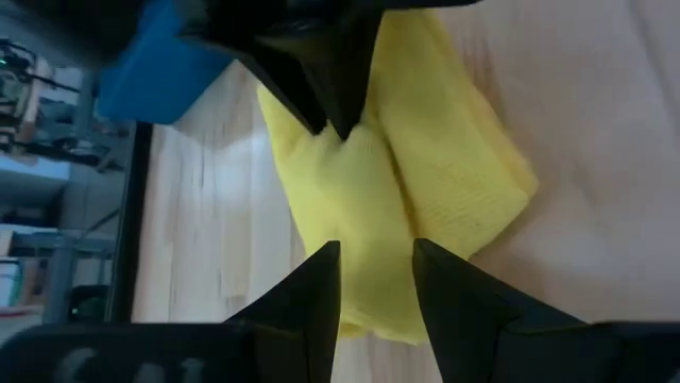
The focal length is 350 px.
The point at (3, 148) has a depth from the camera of 248.6 cm.
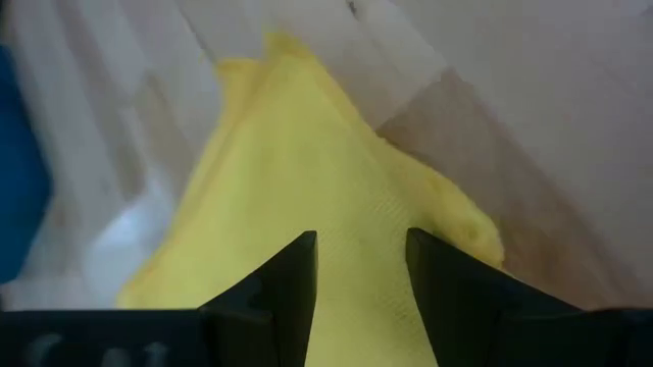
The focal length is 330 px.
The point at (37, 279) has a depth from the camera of 33.7 cm.
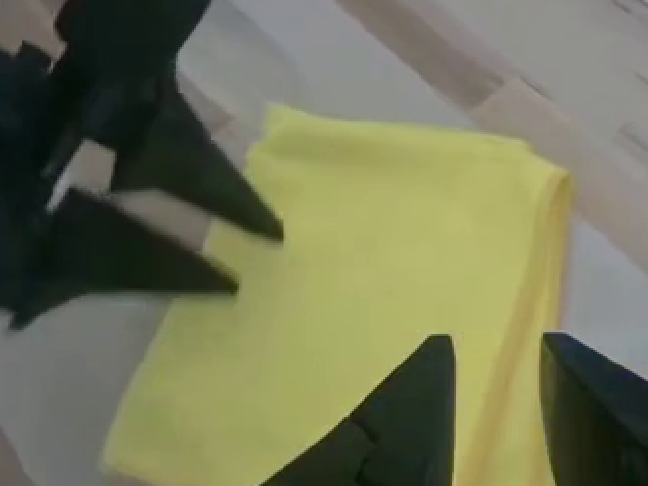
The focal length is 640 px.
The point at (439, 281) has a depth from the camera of 29.2 cm.
